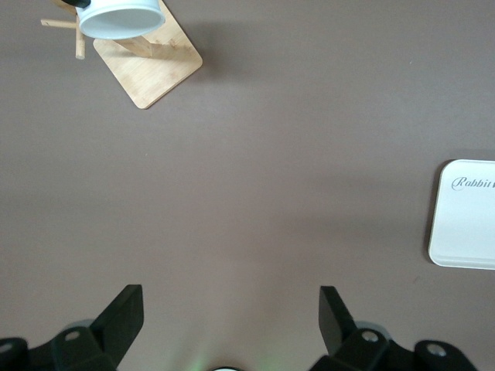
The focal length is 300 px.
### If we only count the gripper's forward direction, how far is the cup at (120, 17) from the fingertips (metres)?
Looks like 0.184 metres.

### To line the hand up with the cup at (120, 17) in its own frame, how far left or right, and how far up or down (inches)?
Shift 5.2 inches left and 9.3 inches up.

